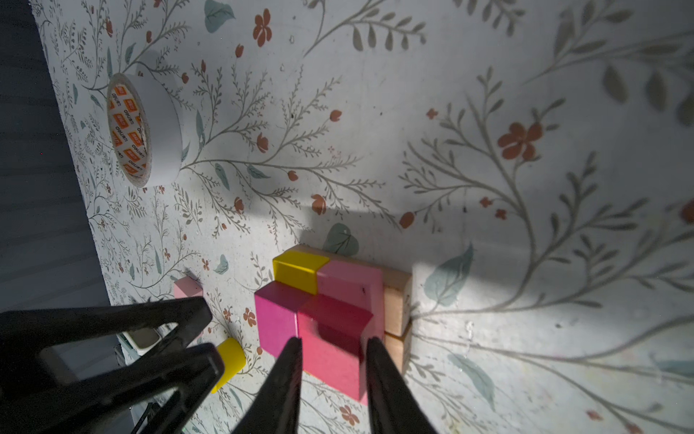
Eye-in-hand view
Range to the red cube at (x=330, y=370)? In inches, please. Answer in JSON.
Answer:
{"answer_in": 4.0}
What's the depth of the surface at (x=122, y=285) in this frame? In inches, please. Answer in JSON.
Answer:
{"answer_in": 16.3}
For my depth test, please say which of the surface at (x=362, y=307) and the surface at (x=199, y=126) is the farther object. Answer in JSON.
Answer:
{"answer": "surface at (x=199, y=126)"}
